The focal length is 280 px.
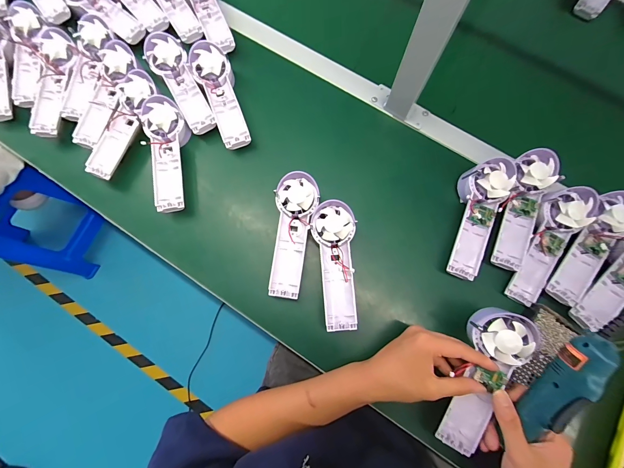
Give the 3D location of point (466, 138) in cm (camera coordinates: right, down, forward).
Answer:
(25.9, -16.1, 46.6)

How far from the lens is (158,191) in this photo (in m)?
0.423

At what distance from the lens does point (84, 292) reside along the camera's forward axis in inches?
44.04

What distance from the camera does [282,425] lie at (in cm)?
33.4

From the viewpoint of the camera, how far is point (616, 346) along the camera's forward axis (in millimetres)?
270

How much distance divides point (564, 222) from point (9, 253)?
138.6 cm

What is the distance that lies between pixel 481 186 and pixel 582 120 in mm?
234

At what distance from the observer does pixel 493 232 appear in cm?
40.1

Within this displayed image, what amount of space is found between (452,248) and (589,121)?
1.003 feet

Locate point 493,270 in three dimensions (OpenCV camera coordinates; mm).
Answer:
(265, 53, 407)

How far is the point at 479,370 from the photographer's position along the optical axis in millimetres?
332

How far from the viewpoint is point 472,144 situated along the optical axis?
466mm

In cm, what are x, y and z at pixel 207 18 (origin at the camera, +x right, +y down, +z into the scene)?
(-18.4, -38.0, 48.9)

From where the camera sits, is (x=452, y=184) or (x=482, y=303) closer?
(x=482, y=303)

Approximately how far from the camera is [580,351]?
27.9 centimetres

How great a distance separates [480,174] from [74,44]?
0.684m

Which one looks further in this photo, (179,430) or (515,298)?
(515,298)

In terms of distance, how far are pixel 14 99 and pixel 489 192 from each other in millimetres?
755

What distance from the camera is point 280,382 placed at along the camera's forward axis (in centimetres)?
52.7

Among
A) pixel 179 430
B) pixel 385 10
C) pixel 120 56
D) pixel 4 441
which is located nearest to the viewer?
pixel 179 430

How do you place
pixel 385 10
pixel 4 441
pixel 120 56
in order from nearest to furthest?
pixel 120 56 → pixel 385 10 → pixel 4 441

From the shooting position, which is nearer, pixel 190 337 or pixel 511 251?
pixel 511 251

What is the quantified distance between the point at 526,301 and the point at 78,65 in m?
0.799
